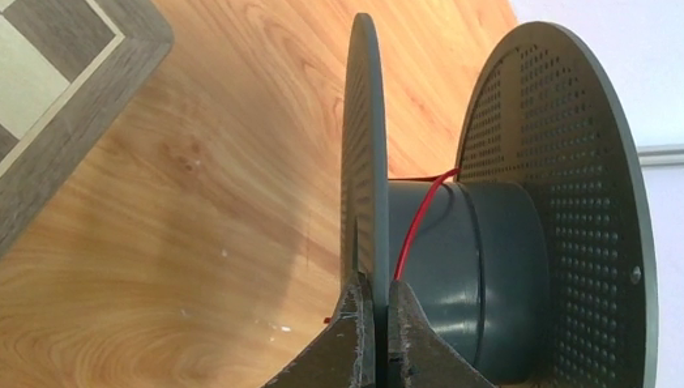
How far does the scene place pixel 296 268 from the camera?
1.186 feet

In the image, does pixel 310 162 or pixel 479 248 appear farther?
pixel 310 162

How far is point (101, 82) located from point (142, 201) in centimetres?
6.3

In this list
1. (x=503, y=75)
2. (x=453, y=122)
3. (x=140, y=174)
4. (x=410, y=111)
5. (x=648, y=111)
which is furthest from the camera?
(x=648, y=111)

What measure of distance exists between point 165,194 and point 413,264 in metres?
0.154

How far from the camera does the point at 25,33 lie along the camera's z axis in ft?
0.687

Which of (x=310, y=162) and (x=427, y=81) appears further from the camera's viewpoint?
(x=427, y=81)

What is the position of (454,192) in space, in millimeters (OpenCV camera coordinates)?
(40, 0, 199)

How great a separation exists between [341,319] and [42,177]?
0.149m

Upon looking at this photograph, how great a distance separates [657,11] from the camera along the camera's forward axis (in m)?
0.674

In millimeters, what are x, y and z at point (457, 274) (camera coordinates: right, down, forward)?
(37, 26, 178)

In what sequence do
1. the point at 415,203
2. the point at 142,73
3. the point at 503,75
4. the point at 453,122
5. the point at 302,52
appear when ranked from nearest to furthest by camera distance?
the point at 415,203 < the point at 503,75 < the point at 142,73 < the point at 302,52 < the point at 453,122

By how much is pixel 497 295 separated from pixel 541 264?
0.059ft

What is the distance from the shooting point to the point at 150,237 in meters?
0.276

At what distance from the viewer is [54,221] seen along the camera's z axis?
23.9 cm

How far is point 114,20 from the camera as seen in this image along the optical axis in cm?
23.9

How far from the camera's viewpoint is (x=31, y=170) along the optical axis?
0.683 feet

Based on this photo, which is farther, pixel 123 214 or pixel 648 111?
pixel 648 111

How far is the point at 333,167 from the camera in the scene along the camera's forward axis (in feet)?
1.304

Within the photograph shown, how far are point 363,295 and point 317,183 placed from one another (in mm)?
259

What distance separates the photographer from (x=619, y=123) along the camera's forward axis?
0.146 meters

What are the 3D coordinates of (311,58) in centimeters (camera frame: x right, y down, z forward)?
(-1.9, -8.9, 38.2)

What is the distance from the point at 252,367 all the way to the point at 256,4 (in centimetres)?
21.1
